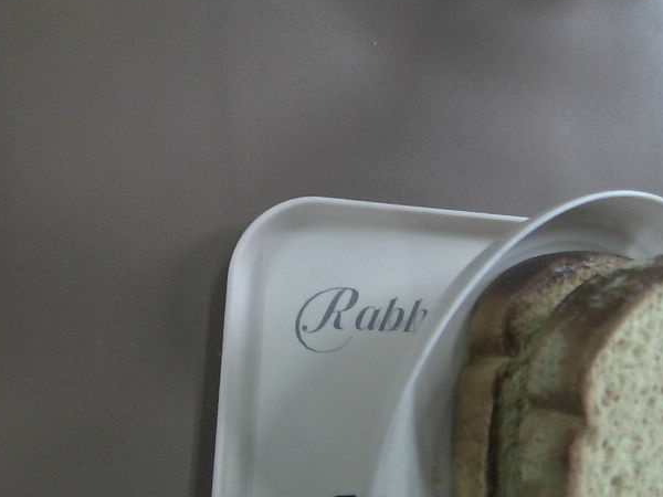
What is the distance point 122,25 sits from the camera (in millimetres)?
204

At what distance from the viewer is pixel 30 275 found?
0.186 meters

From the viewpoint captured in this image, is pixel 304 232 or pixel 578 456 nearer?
pixel 578 456

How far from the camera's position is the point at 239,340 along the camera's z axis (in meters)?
0.198

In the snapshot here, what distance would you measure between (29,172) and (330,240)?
0.117 metres

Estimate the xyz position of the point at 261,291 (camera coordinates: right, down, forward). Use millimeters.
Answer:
(-28, 17, 204)

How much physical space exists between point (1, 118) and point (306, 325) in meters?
0.139

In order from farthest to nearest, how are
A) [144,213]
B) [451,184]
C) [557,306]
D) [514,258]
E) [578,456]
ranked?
1. [451,184]
2. [144,213]
3. [514,258]
4. [557,306]
5. [578,456]

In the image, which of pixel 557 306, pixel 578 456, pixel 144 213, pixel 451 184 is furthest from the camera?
pixel 451 184

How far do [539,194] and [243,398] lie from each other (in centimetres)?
16.2

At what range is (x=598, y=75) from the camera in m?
0.259

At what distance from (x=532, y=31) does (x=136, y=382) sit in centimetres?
23.9

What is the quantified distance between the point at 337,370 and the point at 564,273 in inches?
3.73

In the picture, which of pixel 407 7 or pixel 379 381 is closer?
pixel 379 381

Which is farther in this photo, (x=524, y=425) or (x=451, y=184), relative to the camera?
(x=451, y=184)

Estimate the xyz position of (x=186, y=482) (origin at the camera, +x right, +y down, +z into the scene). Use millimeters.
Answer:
(-55, 88, 191)

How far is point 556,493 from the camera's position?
0.418 feet

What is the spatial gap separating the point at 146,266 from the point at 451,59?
0.164 metres

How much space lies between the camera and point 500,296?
0.526 feet

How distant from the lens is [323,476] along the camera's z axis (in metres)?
0.203

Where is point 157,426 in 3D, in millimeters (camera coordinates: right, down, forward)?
(-65, 67, 191)

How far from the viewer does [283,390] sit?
0.203 m

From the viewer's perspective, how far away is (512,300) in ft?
0.508
